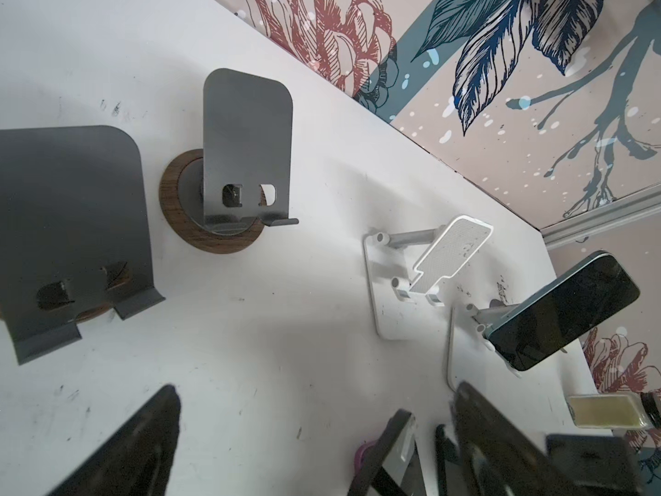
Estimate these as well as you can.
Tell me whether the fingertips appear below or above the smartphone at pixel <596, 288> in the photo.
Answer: Below.
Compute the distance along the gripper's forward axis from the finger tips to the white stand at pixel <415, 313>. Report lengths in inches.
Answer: 8.8 in.
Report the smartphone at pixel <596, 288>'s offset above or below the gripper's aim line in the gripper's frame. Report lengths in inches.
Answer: 4.5 in down.
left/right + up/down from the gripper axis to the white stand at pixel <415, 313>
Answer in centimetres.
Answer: 12.3 cm to the right and 17.5 cm down.
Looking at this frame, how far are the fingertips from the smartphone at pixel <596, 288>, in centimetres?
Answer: 36.7 cm.
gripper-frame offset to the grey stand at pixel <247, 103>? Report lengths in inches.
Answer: 1.8 in to the left, 2.3 in up and 6.4 in forward.
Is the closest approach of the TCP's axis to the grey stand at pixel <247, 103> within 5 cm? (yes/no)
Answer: No.
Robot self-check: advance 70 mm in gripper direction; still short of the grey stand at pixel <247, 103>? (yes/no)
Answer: Yes.
